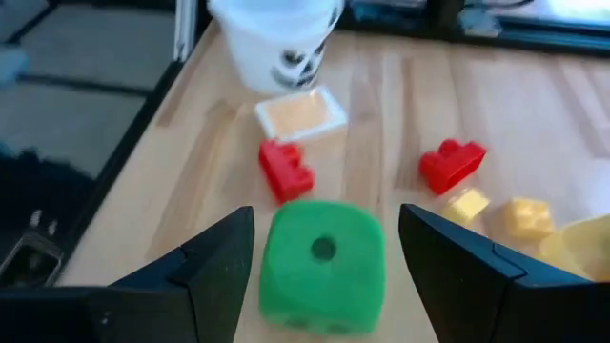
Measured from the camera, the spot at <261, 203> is 0.31 m away.
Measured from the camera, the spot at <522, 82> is 0.43 m away.
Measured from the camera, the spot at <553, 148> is 0.36 m away.
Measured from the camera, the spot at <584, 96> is 0.42 m away.
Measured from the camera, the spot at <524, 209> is 0.29 m away.
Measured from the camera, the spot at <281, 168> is 0.30 m away.
